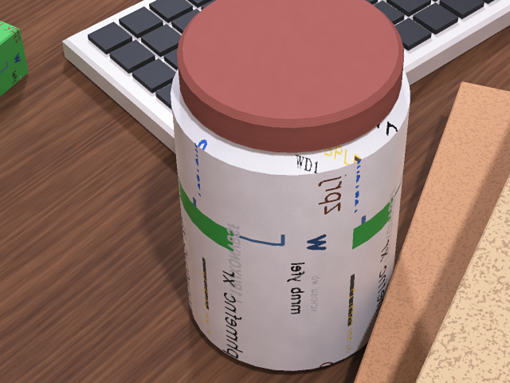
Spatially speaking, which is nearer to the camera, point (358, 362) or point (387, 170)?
point (387, 170)

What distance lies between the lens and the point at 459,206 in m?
0.498

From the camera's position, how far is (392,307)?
0.462m

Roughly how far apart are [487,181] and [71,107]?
210 mm

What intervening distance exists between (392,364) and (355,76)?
10.9cm

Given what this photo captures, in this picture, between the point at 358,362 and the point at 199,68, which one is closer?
the point at 199,68

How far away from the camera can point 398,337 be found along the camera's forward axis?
45.2cm

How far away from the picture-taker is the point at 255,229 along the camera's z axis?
423mm

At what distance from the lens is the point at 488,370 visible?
1.156 ft

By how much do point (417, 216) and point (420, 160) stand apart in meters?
0.079

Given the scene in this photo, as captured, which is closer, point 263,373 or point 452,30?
point 263,373

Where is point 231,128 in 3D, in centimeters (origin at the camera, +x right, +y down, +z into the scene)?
(-0.8, -2.1, 39.8)

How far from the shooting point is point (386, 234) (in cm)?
45.1

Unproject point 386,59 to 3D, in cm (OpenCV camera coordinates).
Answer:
(4.4, -4.4, 41.0)

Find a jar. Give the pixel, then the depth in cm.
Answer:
(289, 174), 40.2 cm

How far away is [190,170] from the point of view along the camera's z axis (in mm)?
427

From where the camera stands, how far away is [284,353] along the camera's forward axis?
0.471m

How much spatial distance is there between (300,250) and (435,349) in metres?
0.084
